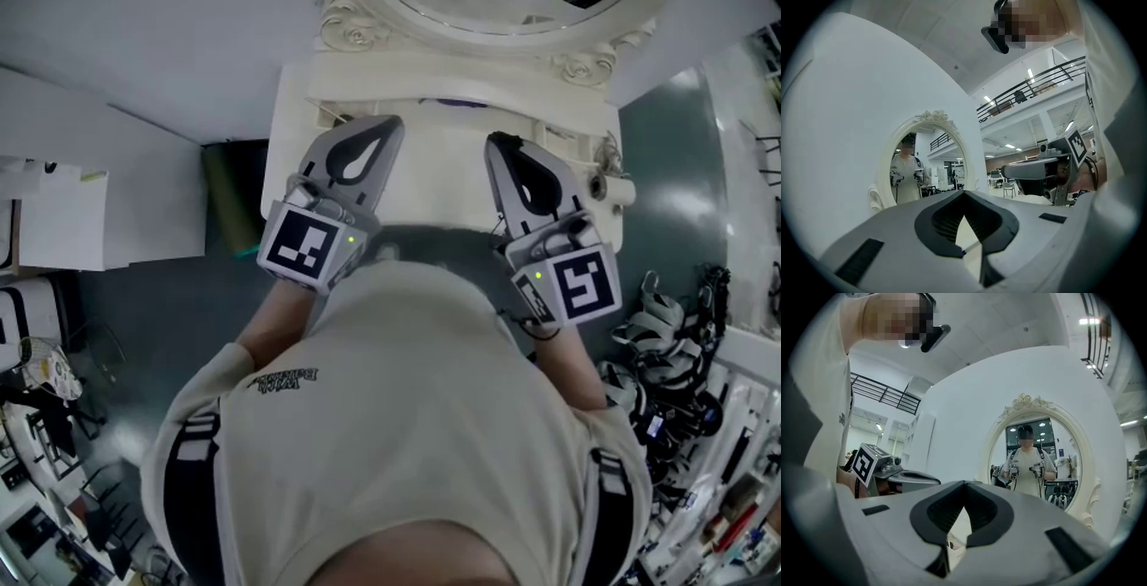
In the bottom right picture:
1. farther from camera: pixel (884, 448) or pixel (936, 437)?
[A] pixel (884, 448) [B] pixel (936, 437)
A
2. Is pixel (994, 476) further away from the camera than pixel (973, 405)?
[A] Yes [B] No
B
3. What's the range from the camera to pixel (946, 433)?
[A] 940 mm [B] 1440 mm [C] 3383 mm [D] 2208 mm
A
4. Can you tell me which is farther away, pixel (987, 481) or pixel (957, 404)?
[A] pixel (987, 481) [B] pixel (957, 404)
B
